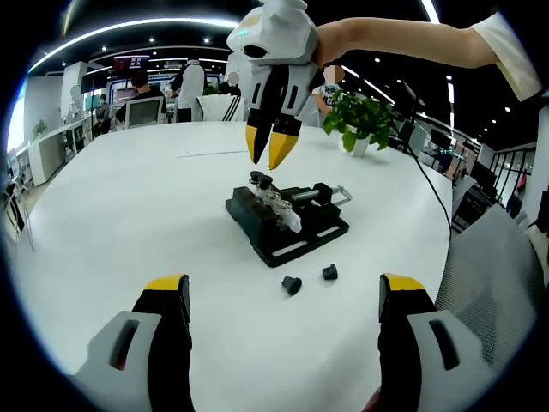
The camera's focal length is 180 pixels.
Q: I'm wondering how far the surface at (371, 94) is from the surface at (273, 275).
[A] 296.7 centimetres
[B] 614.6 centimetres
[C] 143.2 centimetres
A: B
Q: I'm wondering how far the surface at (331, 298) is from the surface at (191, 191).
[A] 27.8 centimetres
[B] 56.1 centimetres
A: A
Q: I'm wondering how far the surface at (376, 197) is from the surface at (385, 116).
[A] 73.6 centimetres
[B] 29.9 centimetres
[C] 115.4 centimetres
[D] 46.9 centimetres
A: D
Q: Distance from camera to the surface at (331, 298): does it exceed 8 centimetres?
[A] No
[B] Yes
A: B
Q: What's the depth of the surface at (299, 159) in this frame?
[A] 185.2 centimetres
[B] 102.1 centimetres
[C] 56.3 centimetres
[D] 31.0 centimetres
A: C
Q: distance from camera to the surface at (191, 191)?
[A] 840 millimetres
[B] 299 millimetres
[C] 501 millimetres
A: B
